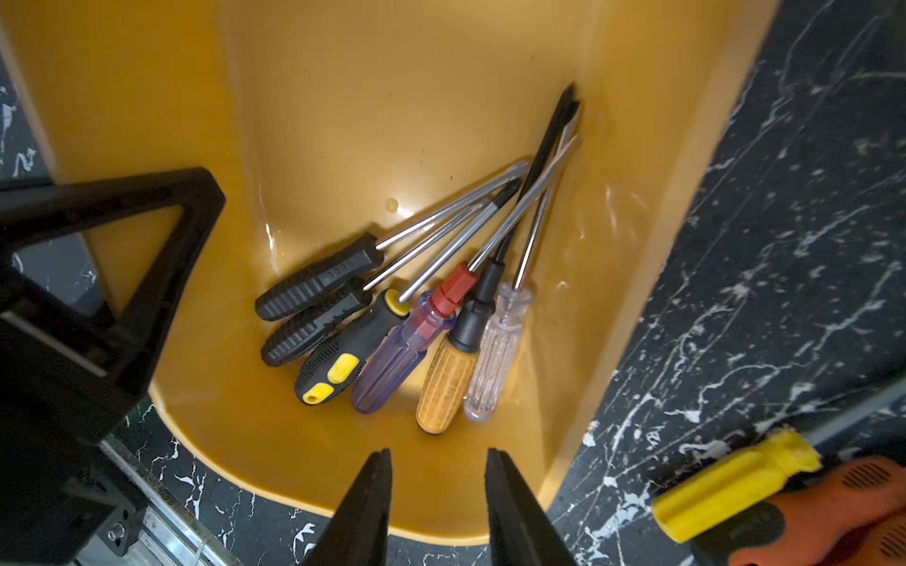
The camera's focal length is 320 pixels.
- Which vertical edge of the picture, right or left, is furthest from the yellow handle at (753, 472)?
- Left
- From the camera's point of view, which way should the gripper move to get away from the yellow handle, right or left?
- Left
